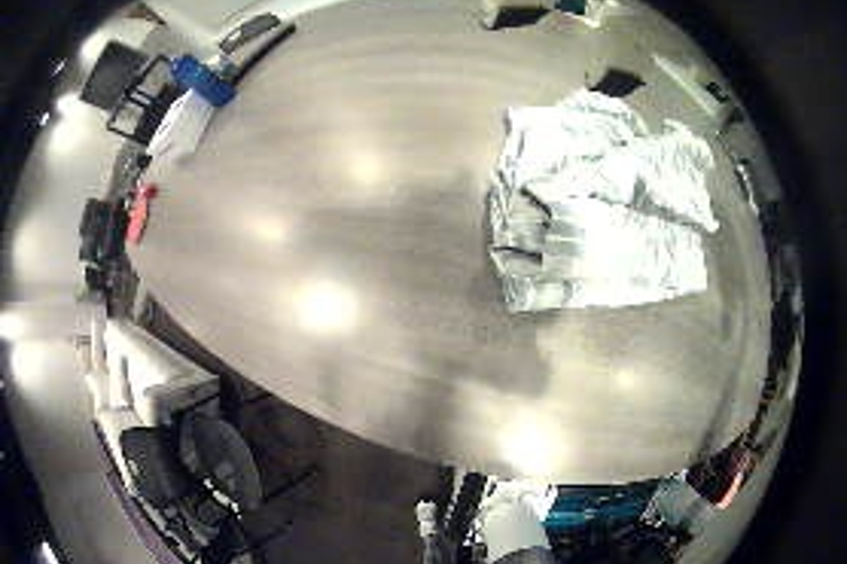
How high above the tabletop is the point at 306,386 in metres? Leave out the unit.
0.000
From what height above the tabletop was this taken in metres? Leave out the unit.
0.250
